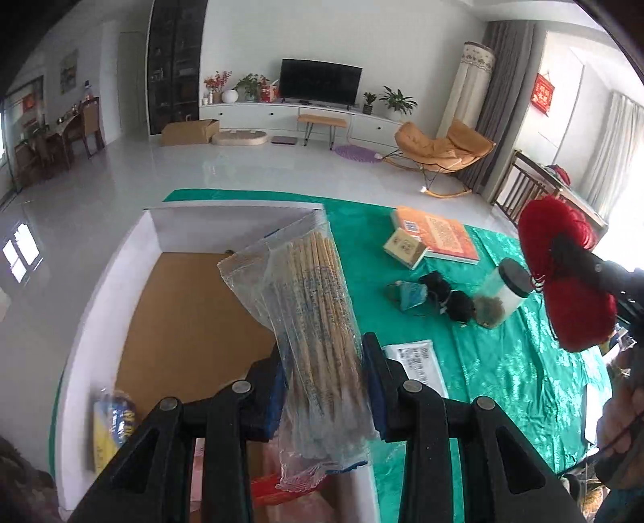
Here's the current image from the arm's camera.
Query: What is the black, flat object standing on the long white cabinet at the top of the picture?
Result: It is a television.
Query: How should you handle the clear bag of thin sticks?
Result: I should hold it with a gentle, steady grip so that the thin sticks don't snap and the plastic doesn't tear.
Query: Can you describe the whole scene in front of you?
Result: I'm looking over a table with a shiny green cover in a bright living room, with an open box and several small items on it. A clear plastic bag of thin sticks is between my gripper's jaws. Behind the table are a curved tan chair, a long white cabinet and some potted plants.
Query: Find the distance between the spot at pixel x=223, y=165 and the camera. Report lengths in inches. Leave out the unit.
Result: 72
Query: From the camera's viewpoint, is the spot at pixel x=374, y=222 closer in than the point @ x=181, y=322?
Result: No
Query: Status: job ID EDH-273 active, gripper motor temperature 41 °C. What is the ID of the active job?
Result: The active job ID is EDH-273.
